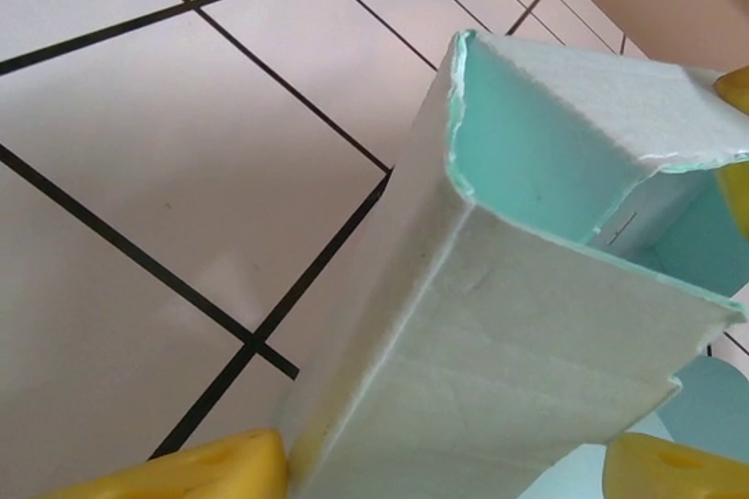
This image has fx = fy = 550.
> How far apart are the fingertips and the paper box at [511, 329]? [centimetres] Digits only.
3.8
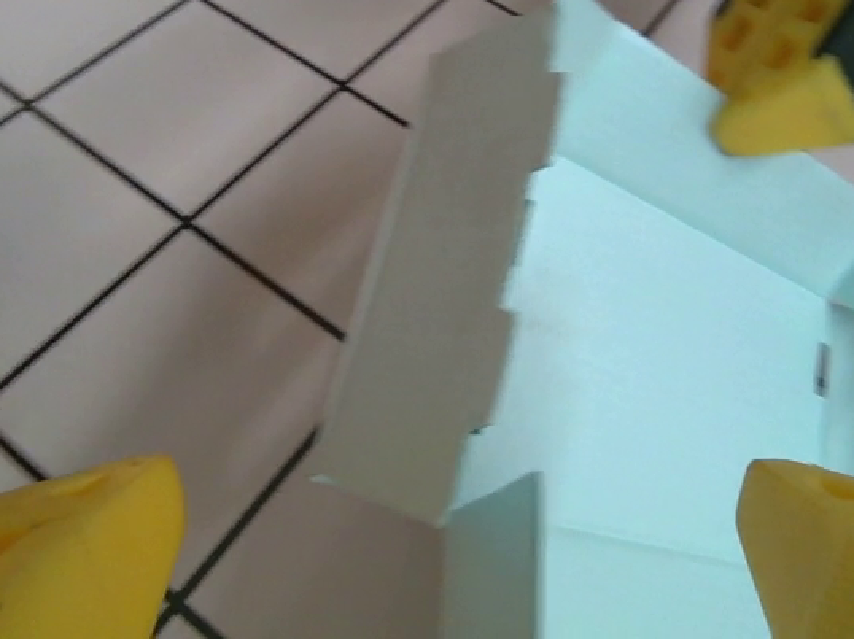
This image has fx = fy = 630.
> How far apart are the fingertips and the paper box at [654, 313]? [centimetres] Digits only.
12.5
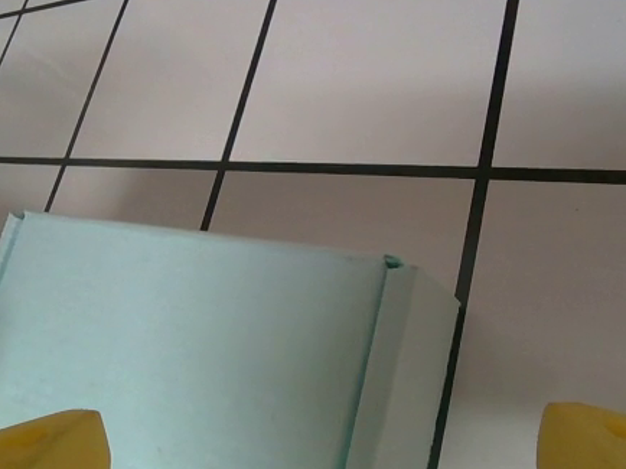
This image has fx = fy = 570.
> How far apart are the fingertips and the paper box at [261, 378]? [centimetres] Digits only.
4.0
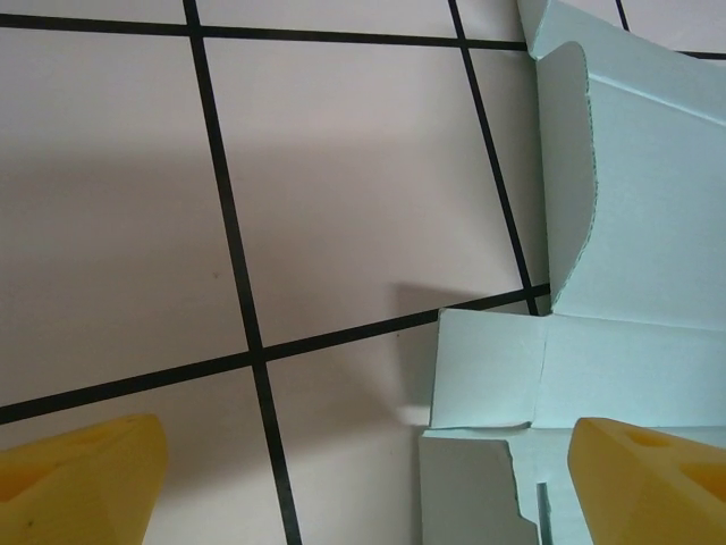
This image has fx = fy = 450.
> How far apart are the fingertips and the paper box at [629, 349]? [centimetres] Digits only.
13.6
